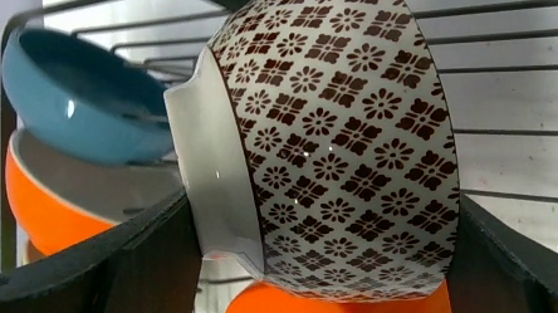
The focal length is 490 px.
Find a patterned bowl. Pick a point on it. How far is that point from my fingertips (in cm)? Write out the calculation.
Where the fingertips would meet: at (328, 200), depth ≈ 14.9 cm
Patterned bowl: at (312, 128), depth ≈ 10.9 cm
Forward = object depth - fingertip depth = 10.9 - 14.9 = -4.0 cm
Right of the fingertips ≈ -0.2 cm
Down from the fingertips ≈ -2.1 cm
Total distance = √(forward² + right² + down²) = √((-4.0)² + (-0.2)² + (-2.1)²) = 4.5 cm
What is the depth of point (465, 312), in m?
0.119
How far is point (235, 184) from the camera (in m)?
0.115
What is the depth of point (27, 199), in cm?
26.9
